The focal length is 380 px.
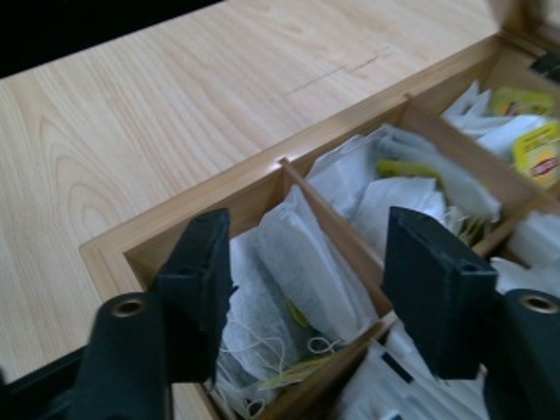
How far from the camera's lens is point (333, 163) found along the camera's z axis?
16.3 centimetres

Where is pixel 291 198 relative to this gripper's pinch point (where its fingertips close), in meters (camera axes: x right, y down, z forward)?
(-0.004, -0.011, 0.025)

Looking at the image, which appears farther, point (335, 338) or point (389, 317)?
point (335, 338)

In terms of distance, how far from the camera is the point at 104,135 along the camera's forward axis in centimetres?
26.5

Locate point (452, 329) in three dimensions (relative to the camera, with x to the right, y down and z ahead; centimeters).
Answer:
(3.2, 2.2, 7.0)

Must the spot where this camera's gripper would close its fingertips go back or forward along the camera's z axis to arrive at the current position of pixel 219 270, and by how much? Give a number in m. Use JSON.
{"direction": "back", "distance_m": 0.032}

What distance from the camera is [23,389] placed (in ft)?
0.191

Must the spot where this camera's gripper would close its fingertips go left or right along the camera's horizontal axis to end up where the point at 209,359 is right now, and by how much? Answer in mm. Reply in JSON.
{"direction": "left", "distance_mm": 21}

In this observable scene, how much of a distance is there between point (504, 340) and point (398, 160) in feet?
0.371

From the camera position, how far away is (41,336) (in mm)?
184

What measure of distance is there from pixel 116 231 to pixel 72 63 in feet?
0.836

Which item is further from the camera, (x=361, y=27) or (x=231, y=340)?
(x=361, y=27)

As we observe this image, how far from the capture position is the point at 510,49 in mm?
193

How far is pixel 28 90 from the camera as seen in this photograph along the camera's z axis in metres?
0.296

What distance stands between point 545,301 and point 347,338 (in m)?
0.073

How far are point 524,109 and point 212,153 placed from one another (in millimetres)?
179

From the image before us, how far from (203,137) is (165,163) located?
1.31 inches

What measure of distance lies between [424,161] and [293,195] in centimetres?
5.9

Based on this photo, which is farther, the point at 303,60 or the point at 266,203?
the point at 303,60

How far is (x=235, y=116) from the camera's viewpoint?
27.6 centimetres

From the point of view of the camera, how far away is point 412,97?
0.565ft

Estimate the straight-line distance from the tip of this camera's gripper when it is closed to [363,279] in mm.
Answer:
33

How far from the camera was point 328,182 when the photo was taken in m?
0.167

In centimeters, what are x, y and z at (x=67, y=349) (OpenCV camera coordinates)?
(-10.3, 6.7, 18.1)

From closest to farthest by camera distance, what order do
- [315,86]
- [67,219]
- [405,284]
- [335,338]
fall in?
[405,284], [335,338], [67,219], [315,86]

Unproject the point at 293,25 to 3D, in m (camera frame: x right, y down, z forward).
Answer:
(0.012, -0.169, 0.346)

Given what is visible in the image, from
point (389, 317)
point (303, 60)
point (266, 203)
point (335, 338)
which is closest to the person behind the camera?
point (389, 317)
